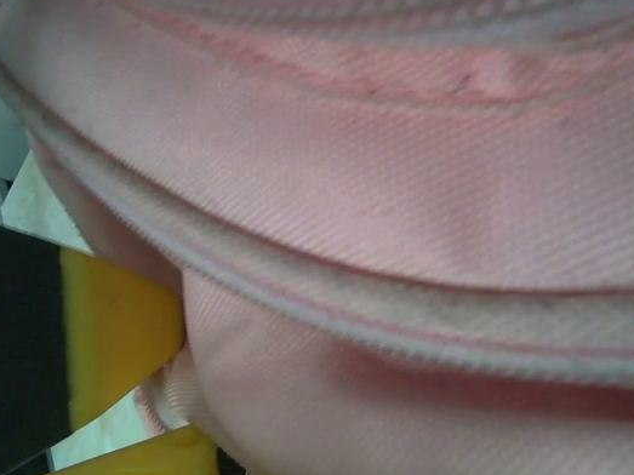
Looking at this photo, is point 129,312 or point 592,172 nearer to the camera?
point 592,172

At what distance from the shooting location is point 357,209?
5.3 centimetres

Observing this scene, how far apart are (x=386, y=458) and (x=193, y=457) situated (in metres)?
0.03

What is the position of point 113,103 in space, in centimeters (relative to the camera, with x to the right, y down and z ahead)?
(-3.3, -2.1, 7.7)

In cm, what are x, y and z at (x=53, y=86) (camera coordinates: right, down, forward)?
(-4.9, -2.8, 9.0)

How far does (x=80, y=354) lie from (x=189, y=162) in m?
0.05

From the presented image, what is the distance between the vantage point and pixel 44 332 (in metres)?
0.09

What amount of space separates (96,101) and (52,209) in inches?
14.42

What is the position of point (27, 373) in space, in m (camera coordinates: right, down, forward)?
(-0.052, 0.024, 0.083)

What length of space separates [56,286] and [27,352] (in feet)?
0.04

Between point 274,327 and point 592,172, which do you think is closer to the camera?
point 592,172

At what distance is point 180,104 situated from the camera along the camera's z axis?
0.07m

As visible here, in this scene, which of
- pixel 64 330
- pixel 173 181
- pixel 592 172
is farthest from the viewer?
pixel 64 330

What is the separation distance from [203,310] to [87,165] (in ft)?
0.10

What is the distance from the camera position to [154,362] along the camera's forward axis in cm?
10.6

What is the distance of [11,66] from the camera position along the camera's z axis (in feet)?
0.34

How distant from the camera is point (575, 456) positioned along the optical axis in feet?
0.15

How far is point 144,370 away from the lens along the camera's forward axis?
10.3cm

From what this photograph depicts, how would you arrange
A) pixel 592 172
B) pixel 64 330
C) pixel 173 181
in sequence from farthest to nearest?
pixel 64 330 > pixel 173 181 > pixel 592 172

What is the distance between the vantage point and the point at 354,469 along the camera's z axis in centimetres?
5.9

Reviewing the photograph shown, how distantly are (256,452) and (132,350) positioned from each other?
0.04m

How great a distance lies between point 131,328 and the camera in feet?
0.33

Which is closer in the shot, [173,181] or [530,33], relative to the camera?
[530,33]
